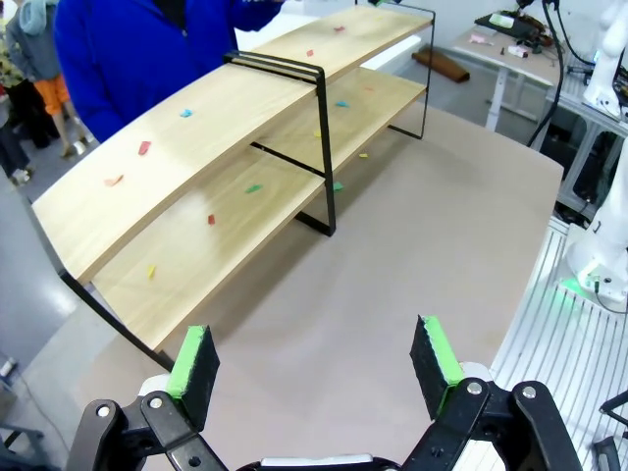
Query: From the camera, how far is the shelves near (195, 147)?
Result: 40.7 cm
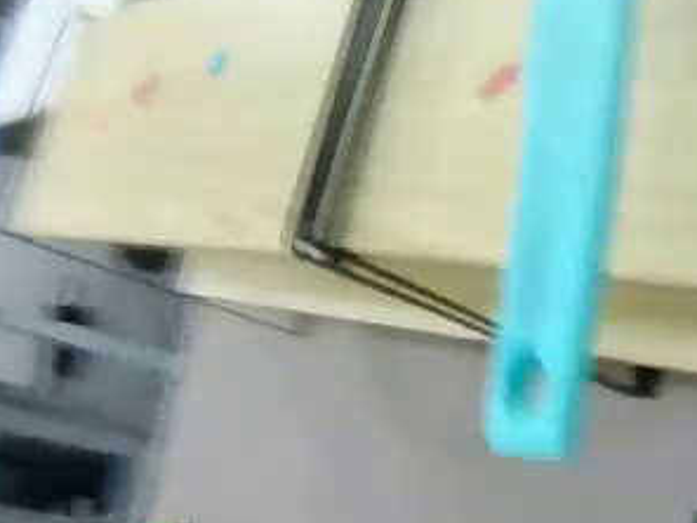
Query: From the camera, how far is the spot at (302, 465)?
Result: 86.1 cm
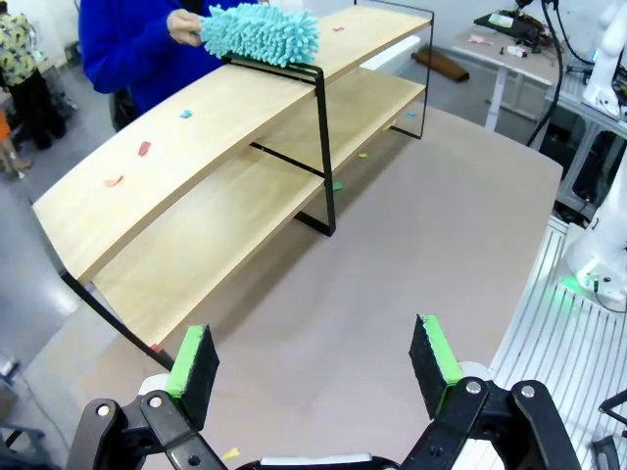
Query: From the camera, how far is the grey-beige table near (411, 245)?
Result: 70.7 cm
